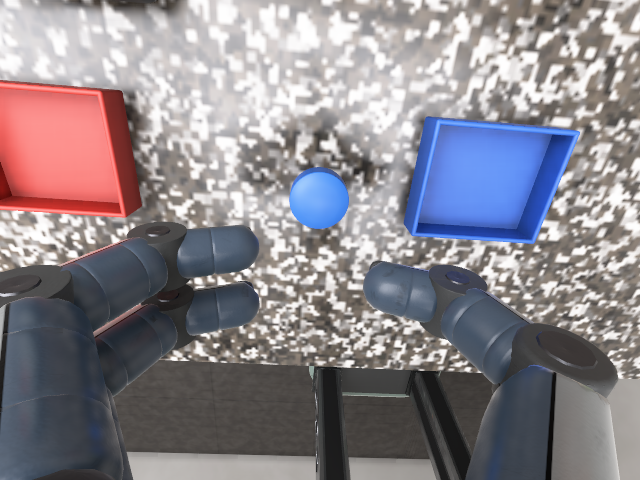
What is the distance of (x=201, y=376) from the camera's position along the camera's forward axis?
1.489 meters

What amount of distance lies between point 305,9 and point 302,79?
28mm

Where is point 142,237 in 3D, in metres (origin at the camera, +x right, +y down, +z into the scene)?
(-0.050, -0.001, 0.089)

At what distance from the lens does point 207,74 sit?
15.2 cm

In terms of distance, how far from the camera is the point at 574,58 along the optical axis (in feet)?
0.500

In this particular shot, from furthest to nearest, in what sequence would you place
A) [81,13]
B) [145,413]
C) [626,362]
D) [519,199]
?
[145,413] → [626,362] → [519,199] → [81,13]

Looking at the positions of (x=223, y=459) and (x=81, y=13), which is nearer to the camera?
(x=81, y=13)

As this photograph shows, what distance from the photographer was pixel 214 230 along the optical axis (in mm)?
98

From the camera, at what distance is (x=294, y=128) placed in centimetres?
16.4

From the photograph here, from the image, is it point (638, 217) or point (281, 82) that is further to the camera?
point (638, 217)

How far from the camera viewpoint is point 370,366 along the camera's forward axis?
238mm

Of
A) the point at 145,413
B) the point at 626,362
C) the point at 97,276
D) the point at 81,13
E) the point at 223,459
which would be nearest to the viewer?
the point at 97,276

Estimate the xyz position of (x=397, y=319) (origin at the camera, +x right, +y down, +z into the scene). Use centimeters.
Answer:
(5.4, 5.5, 21.9)

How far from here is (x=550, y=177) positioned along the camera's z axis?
16.4 cm

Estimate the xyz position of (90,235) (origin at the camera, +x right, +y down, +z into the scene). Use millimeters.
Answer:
(-135, -3, 187)

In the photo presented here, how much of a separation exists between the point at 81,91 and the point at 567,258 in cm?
27.9

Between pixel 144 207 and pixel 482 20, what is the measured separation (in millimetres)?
196

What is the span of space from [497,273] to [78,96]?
0.831 feet

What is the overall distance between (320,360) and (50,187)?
19.8cm

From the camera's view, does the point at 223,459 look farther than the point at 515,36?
Yes

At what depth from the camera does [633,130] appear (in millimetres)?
168

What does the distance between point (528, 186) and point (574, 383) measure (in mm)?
141

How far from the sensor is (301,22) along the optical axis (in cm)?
14.4
